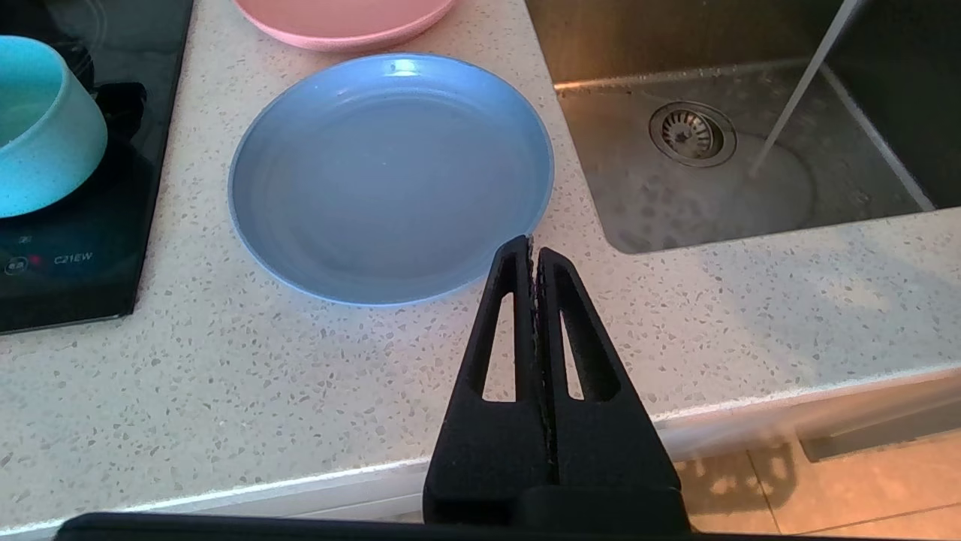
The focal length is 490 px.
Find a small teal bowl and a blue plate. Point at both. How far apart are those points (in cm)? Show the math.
Small teal bowl: at (51, 117), depth ≈ 26.6 cm
Blue plate: at (392, 170), depth ≈ 32.3 cm
Difference across the image ≈ 17.8 cm
Depth difference = 32.3 − 26.6 = 5.7 cm
Distance = √(difference across the image² + depth difference²) = √(17.8² + 5.7²) = 18.7 cm
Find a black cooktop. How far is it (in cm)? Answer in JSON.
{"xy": [75, 243], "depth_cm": 28.8}
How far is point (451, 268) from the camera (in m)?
0.29
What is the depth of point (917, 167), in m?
0.59
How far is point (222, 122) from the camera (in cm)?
34.0
